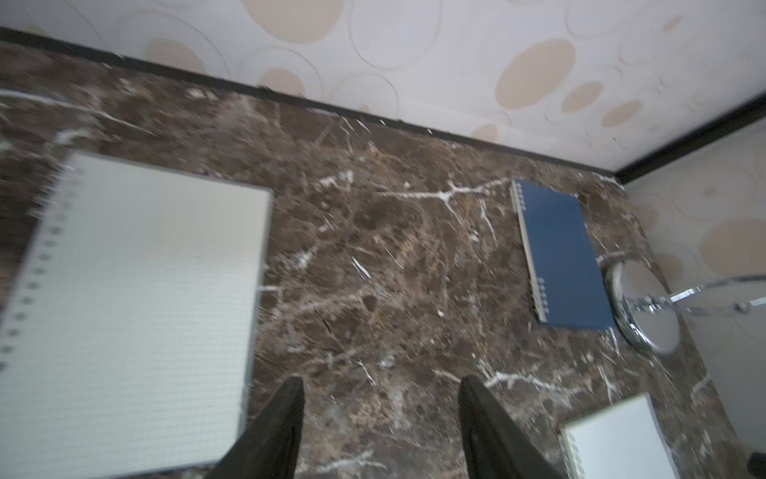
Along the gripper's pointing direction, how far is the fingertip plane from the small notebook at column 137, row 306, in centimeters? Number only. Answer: 9.9
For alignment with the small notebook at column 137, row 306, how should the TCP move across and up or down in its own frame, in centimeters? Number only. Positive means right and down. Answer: (-18.6, 4.8)
